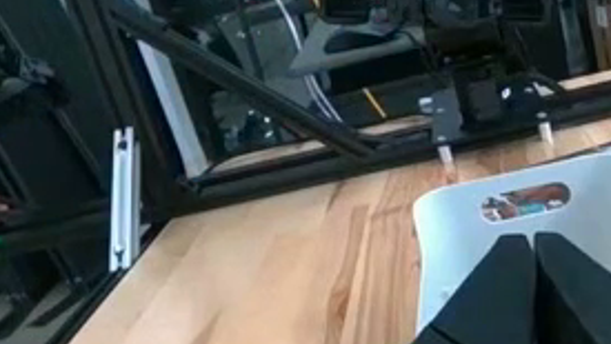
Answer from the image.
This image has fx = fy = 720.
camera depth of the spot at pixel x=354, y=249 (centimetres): 61
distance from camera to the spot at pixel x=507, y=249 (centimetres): 10
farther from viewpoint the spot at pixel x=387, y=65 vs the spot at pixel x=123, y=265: spot at pixel x=387, y=65
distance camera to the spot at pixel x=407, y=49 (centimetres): 107
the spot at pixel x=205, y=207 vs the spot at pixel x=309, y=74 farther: spot at pixel x=309, y=74
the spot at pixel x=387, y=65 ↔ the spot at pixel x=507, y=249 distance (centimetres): 101
